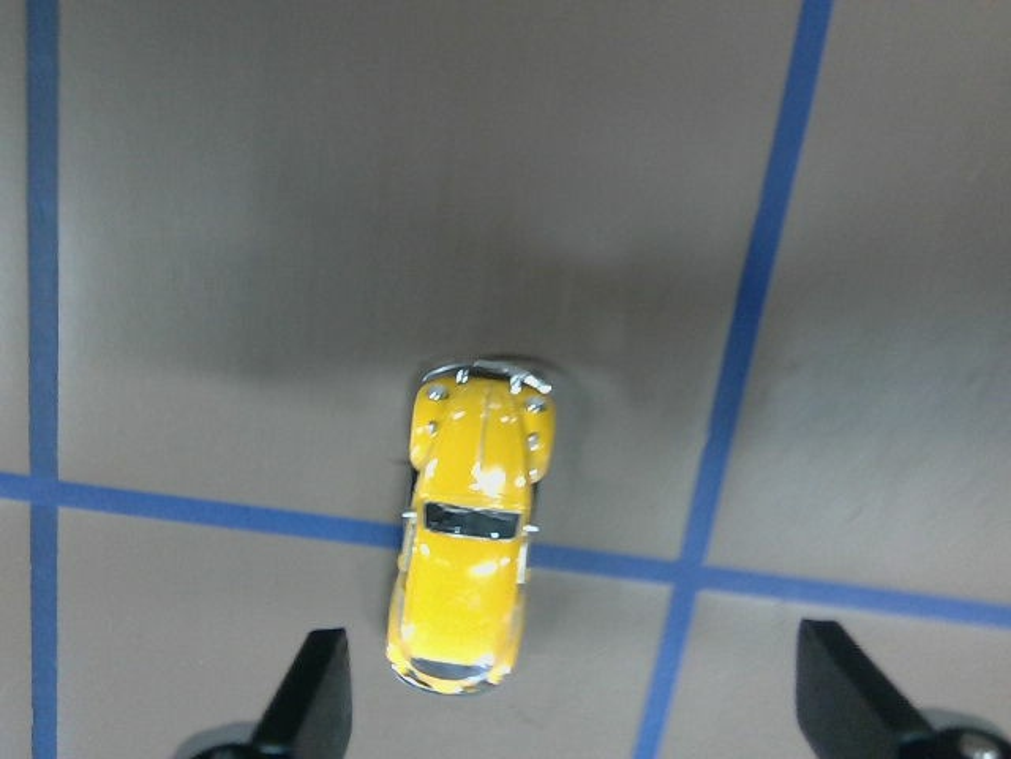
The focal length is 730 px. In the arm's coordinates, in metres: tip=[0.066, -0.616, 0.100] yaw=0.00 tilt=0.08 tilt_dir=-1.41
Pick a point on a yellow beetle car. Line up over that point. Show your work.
Yellow beetle car: at (482, 419)
Spot straight below the gripper: (542, 484)
Gap right in the picture ≈ -0.020 m
Gap up in the picture ≈ 0.033 m
Picture right, in the arm's axes = (cos(yaw), sin(yaw)) = (cos(0.00), sin(0.00)) = (1.000, 0.000)
Picture up, in the arm's axes = (-sin(yaw), cos(yaw)) = (0.000, 1.000)
Move = gap right × picture right + gap up × picture up = -0.020 × (1.000, 0.000) + 0.033 × (0.000, 1.000) = (-0.020, 0.033) m
Goal = tip + move = (0.066, -0.616) + (-0.020, 0.033) = (0.046, -0.583) m
Distance to move = √((-0.020)² + 0.033²) = 0.039 m
Lined up before moving (within 0.02 m)? 0.039 ≥ 0.02, so no
